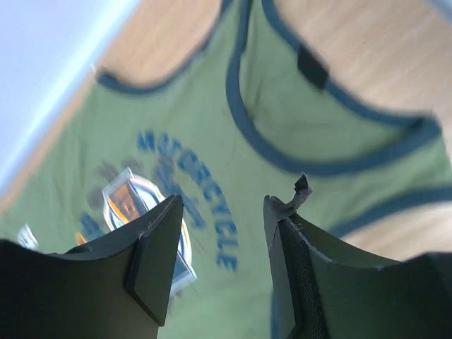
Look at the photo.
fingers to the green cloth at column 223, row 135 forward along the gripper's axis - 16.0 cm
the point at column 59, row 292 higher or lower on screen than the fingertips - lower
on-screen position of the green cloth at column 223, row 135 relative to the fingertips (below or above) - above
